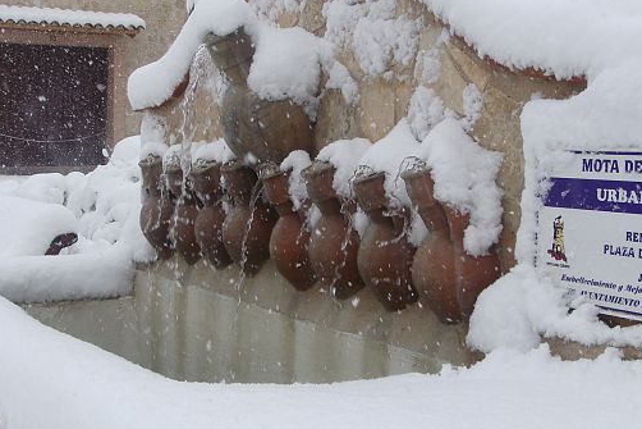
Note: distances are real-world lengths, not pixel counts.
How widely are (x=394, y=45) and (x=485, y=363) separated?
35.2 inches

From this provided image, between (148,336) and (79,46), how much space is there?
12594 millimetres

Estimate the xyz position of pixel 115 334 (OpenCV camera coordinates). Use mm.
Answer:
(-838, 491, 3677)

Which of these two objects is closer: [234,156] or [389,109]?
[389,109]

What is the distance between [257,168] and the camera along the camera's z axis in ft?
9.12

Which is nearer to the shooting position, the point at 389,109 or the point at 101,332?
the point at 389,109

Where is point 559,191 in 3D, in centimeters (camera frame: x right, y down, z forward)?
(47, -5, 180)

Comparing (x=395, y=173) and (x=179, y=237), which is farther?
(x=179, y=237)

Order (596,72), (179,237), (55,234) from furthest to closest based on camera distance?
(55,234), (179,237), (596,72)

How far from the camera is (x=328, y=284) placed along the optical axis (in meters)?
2.49

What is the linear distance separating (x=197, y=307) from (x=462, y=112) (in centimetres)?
153

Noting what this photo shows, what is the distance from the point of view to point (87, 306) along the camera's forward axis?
11.8 ft

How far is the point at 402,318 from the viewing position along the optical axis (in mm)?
2276

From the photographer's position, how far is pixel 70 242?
4.54 metres

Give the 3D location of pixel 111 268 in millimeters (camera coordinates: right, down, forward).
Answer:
(-855, 220, 3682)

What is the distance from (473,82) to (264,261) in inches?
41.9

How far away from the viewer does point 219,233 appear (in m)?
2.98

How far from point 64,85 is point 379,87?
14.3 m

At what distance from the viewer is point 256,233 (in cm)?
278

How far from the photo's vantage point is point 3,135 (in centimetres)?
1536

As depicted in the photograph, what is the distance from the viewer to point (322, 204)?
7.84 feet

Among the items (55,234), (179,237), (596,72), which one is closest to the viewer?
(596,72)

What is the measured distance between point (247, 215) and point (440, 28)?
97 centimetres
